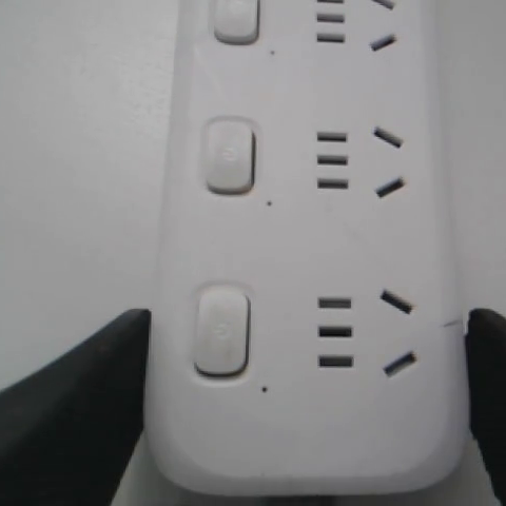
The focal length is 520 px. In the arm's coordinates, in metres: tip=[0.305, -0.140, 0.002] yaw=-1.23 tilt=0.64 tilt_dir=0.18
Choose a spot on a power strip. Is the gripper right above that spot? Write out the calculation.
Power strip: at (309, 265)
Spot straight below the gripper: (314, 367)
Error right in the image: about -0.002 m
Error up in the image: about 0.022 m
Image right, in the arm's axes = (cos(yaw), sin(yaw)) = (cos(-1.23), sin(-1.23)) = (0.334, -0.942)
Image up, in the arm's axes = (-sin(yaw), cos(yaw)) = (0.942, 0.334)
Move = error right * image right + error up * image up = -0.002 * (0.334, -0.942) + 0.022 * (0.942, 0.334) = (0.020, 0.009) m
New position = tip + move = (0.305, -0.140) + (0.020, 0.009) = (0.325, -0.131) m
Distance to move = sqrt(0.020^2 + 0.009^2) = 0.022 m
Lined up (within 0.02 m)? 0.022 >= 0.02, so no
